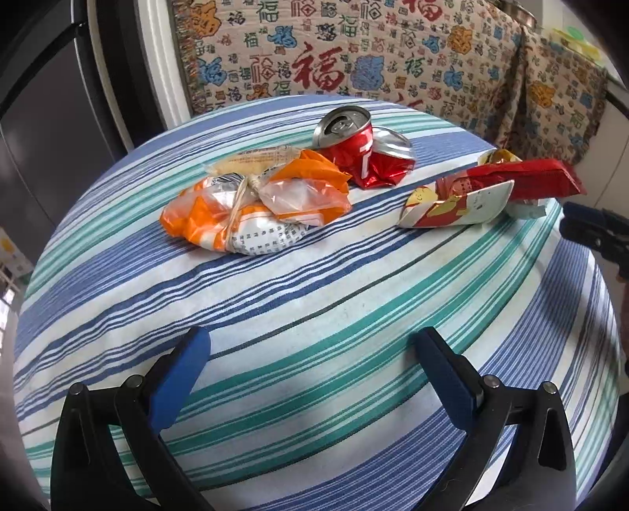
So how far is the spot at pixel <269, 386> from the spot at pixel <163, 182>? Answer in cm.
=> 21
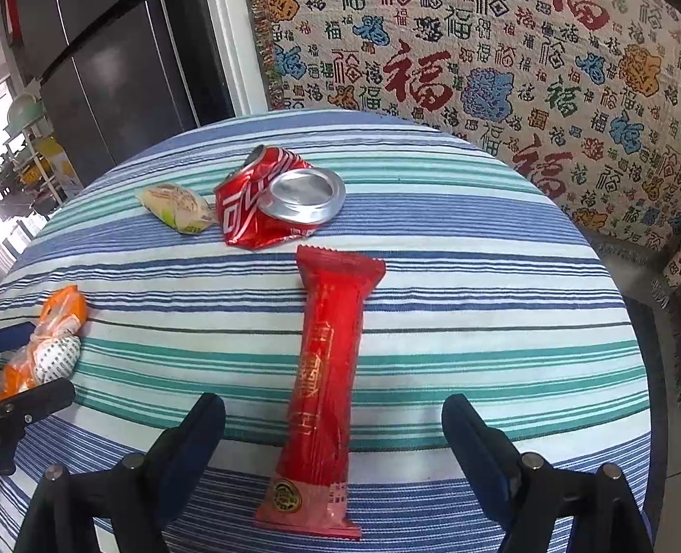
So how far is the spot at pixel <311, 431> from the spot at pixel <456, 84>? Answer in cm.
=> 53
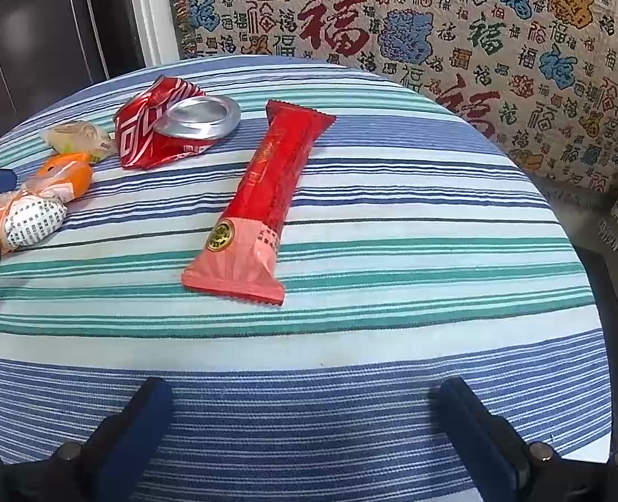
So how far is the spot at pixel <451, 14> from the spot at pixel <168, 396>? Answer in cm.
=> 59
